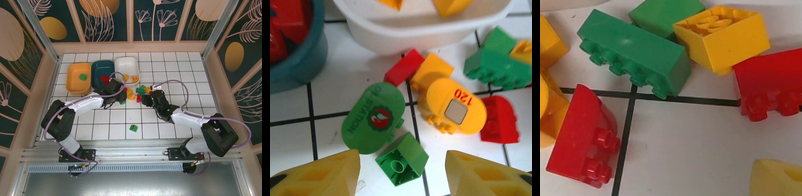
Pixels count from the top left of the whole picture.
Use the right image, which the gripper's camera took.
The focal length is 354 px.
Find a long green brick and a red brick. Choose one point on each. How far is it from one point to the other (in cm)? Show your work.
Long green brick: pixel (634, 51), depth: about 19.4 cm
Red brick: pixel (582, 133), depth: about 17.9 cm
Offset across the image: about 4.9 cm
Depth offset = 19.4 - 17.9 = 1.5 cm
Total distance = sqrt(offset across the image^2 + depth offset^2) = sqrt(4.9^2 + 1.5^2) = 5.1 cm
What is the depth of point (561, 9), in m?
0.25
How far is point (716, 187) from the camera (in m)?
0.18
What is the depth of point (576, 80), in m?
0.23
